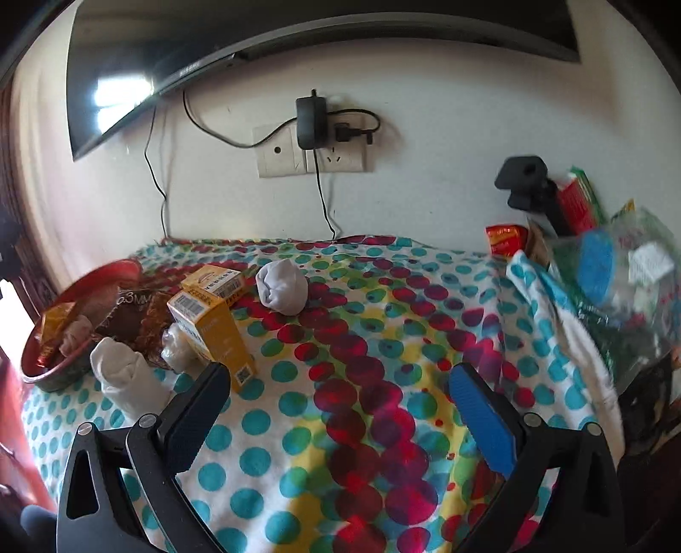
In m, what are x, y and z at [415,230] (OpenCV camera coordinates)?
(0.117, -0.090, 0.387)

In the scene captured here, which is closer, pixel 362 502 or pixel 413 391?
pixel 362 502

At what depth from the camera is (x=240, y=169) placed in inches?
15.25

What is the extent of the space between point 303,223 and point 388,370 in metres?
0.296

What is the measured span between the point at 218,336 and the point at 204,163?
37.8cm

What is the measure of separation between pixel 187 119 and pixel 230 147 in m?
0.119

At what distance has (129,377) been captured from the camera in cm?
15.2

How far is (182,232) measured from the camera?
19.62 inches

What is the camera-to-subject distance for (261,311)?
29.4cm

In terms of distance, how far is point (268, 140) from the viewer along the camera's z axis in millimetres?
344

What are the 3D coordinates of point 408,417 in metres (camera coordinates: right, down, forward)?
(0.052, 0.096, 0.175)

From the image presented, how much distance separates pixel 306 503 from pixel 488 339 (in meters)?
0.199

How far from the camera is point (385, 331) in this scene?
0.828 feet

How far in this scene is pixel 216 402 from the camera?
3.50 inches

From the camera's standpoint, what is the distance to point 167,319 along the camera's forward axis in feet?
0.749

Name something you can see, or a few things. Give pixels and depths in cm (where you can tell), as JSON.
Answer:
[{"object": "red bowl", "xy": [51, 366]}, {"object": "dotted tabletop", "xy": [382, 331], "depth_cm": 25.3}]

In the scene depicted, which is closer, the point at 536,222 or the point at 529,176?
the point at 529,176

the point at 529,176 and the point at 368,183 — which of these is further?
the point at 368,183
